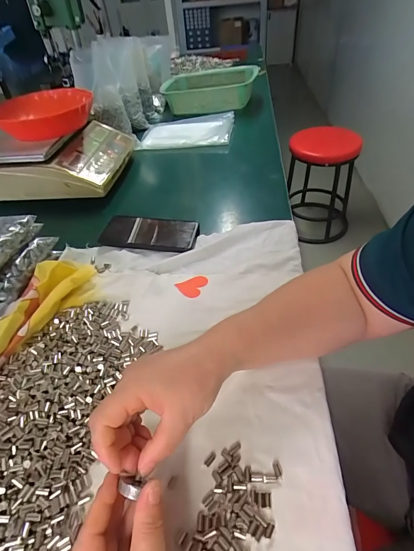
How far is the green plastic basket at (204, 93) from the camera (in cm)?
100.4
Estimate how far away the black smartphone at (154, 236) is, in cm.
54.0
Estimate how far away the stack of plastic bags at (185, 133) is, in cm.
88.1
